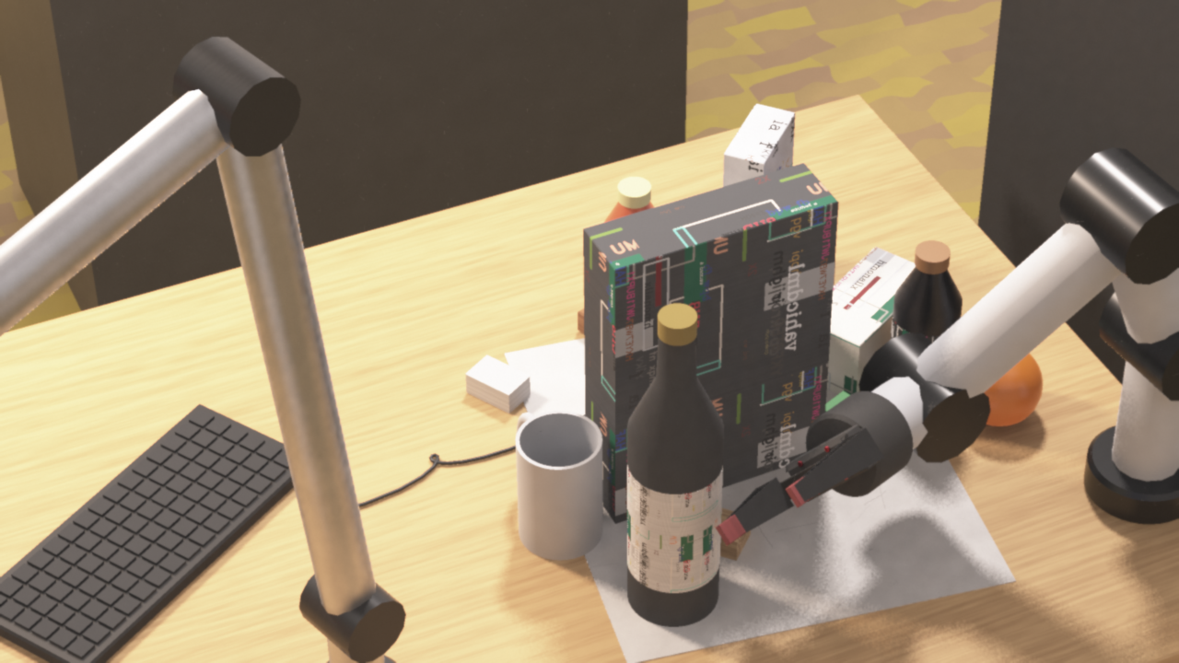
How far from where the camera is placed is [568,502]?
229.0 cm

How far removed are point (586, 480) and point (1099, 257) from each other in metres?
0.455

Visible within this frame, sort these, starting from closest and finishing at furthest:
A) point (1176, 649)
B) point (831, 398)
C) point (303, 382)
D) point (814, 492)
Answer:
point (303, 382)
point (814, 492)
point (1176, 649)
point (831, 398)

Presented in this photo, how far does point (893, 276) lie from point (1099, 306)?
1.389 feet

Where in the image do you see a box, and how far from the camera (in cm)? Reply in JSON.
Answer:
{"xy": [741, 303], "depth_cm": 226.9}

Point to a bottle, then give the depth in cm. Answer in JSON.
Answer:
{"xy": [674, 484], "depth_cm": 216.9}

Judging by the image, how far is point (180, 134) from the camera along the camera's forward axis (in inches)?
68.61

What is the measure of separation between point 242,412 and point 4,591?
294 millimetres

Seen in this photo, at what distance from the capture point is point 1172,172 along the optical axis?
104.15 inches

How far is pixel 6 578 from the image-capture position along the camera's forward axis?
2.299 meters

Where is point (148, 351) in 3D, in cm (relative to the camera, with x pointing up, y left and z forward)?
(-1.8, 40.3, 254.3)

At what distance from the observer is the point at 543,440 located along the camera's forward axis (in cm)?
233.3

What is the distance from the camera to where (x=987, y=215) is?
9.924ft

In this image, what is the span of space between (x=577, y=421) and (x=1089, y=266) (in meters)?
0.445

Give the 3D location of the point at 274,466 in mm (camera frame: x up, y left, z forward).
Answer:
(-117, 272, 2400)

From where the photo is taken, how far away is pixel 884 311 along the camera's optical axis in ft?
8.107

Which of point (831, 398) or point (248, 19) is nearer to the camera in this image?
point (831, 398)

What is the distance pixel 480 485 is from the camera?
2404 mm
